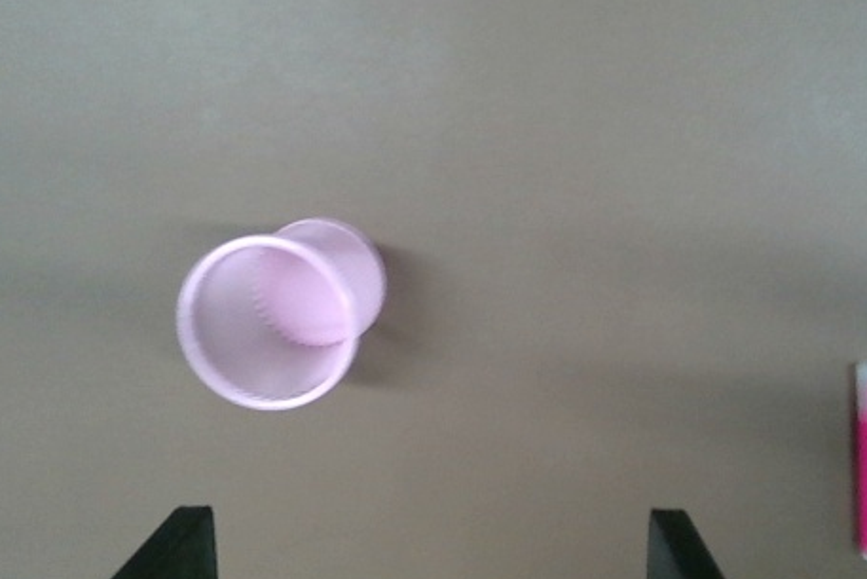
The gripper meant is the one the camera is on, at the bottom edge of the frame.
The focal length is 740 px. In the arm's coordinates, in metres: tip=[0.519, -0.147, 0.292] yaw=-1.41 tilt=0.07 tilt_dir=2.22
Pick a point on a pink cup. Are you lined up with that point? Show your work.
Pink cup: at (276, 308)
Going straight down, the gripper lands at: (492, 317)
Offset right in the image ≈ -0.136 m
Offset up in the image ≈ 0.009 m
Image right, in the arm's axes = (cos(yaw), sin(yaw)) = (cos(-1.41), sin(-1.41)) = (0.160, -0.987)
Image up, in the arm's axes = (-sin(yaw), cos(yaw)) = (0.987, 0.160)
Move = offset right × image right + offset up × image up = -0.136 × (0.160, -0.987) + 0.009 × (0.987, 0.160) = (-0.013, 0.136) m
New position = tip + move = (0.519, -0.147) + (-0.013, 0.136) = (0.506, -0.011) m
Length of the move = √((-0.013)² + 0.136²) = 0.137 m
Lined up (within 0.02 m)? 0.137 ≥ 0.02, so no
